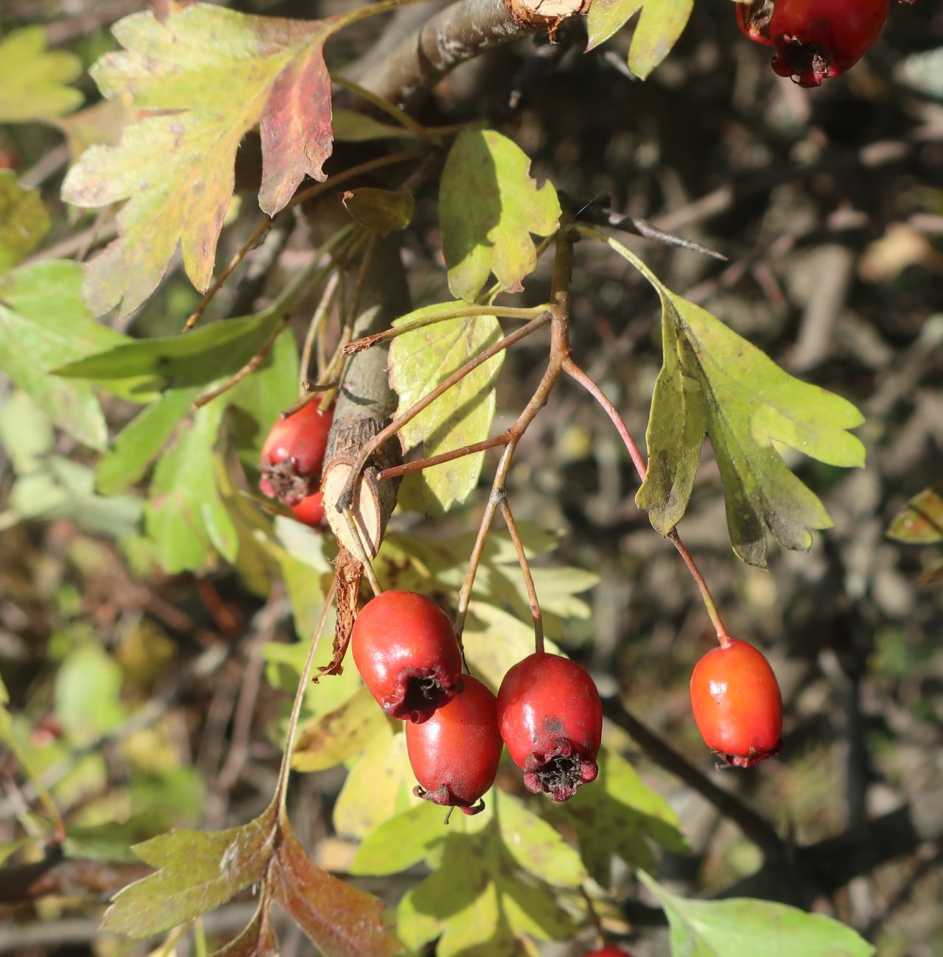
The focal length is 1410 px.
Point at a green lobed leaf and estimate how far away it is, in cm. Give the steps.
Pixel: (735, 430)
Edge pixels: (600, 235), (810, 545)
Apparent span = sqrt((810 - 600)^2 + (545 - 235)^2) = 374 px
True span ≈ 3.2 cm
Depth = focal length * true span / apparent span = 1410 * 3.2 / 374 = 12.1 cm
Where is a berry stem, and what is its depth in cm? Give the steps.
Pixel: (643, 471)
Edge pixels: (569, 359), (729, 640)
Apparent span = sqrt((729 - 569)^2 + (640 - 359)^2) = 323 px
True span ≈ 2.6 cm
Depth = focal length * true span / apparent span = 1410 * 2.6 / 323 = 11.3 cm
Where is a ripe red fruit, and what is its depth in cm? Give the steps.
Pixel: (552, 723)
Edge pixels: (538, 651), (565, 799)
Apparent span = sqrt((565 - 538)^2 + (799 - 651)^2) = 150 px
True span ≈ 1.2 cm
Depth = focal length * true span / apparent span = 1410 * 1.2 / 150 = 11.3 cm
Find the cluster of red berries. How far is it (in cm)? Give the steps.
Pixel: (471, 710)
Edge pixels: (352, 635), (595, 775)
Apparent span = sqrt((595 - 352)^2 + (775 - 635)^2) = 280 px
True span ≈ 2.2 cm
Depth = focal length * true span / apparent span = 1410 * 2.2 / 280 = 11.1 cm
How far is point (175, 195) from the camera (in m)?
0.12
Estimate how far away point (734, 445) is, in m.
0.12
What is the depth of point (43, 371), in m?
0.15
